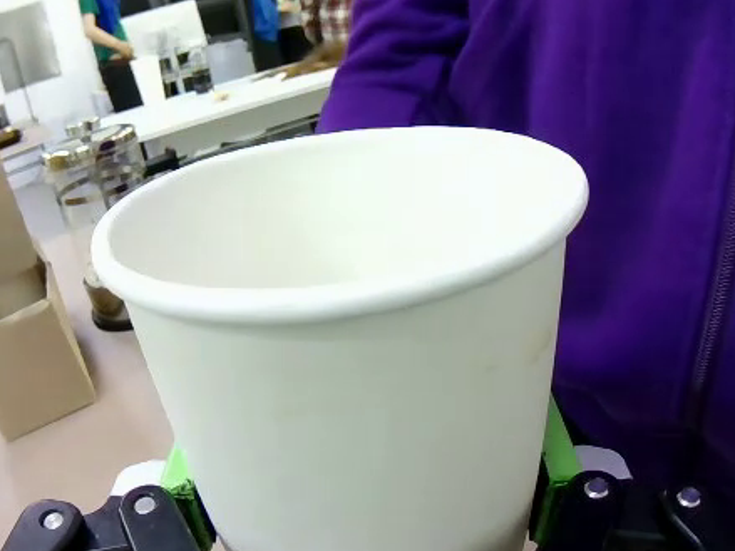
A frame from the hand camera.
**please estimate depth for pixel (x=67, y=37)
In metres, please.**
5.152 meters

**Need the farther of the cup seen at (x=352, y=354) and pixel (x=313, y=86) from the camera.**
pixel (x=313, y=86)

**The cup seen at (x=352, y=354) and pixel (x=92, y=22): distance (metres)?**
4.304 meters

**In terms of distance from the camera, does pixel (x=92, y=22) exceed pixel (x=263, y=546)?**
yes

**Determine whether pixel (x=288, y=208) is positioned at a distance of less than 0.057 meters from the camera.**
no

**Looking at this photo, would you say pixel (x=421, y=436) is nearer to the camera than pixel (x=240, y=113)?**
yes

